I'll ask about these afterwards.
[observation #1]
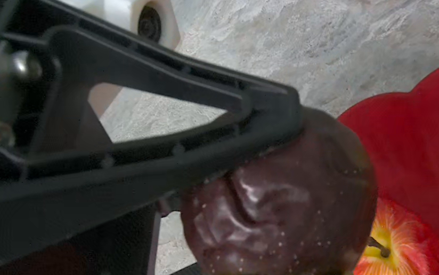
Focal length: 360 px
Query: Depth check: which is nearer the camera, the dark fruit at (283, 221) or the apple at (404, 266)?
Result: the dark fruit
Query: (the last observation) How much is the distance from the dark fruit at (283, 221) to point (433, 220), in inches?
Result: 7.9 in
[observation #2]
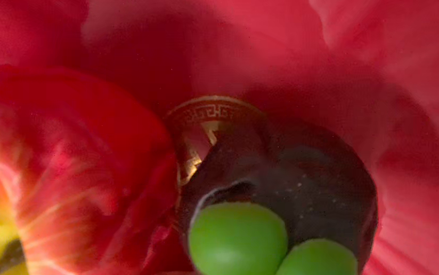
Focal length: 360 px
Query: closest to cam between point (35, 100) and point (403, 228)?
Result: point (35, 100)
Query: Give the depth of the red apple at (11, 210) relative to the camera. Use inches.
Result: 3.3 in
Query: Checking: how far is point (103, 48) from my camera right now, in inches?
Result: 5.3 in
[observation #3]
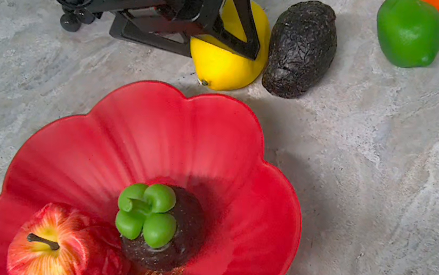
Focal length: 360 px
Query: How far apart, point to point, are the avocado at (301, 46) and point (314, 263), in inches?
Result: 6.4 in
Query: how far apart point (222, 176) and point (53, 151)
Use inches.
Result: 5.7 in
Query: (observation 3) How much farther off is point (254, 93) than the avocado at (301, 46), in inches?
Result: 2.1 in
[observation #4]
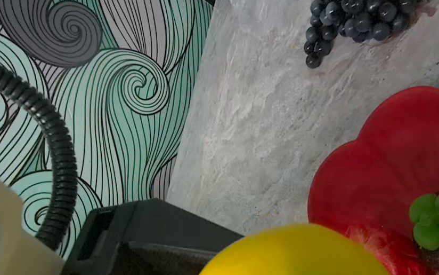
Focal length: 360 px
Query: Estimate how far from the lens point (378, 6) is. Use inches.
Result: 14.5 in
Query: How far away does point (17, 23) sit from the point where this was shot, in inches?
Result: 27.9 in
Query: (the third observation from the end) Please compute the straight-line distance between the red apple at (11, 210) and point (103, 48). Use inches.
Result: 2.6 in
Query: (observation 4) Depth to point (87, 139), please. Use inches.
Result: 29.3 in
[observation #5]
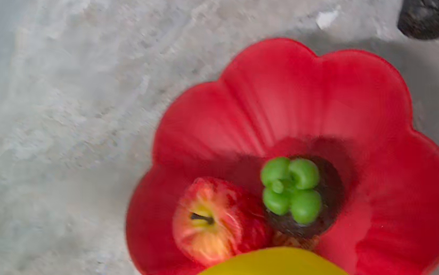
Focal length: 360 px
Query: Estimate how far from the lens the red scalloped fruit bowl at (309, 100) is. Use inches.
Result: 11.4 in
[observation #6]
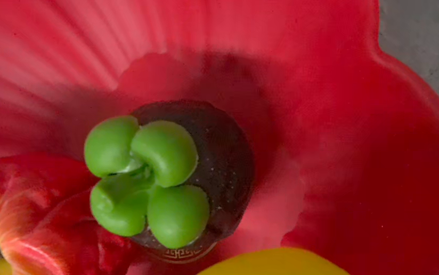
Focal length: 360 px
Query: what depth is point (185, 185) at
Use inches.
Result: 4.9 in
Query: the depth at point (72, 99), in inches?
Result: 8.1 in
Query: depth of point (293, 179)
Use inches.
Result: 6.5 in
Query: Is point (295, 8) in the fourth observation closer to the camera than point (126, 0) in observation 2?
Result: no
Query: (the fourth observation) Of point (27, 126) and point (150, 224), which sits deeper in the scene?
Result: point (27, 126)
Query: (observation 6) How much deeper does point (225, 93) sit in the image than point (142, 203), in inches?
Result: 2.0 in
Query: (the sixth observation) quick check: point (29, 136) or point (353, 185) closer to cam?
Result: point (353, 185)
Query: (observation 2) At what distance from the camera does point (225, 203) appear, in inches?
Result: 3.3 in
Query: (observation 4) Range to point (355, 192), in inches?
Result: 12.9 in
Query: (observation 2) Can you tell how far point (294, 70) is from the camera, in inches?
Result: 5.0 in
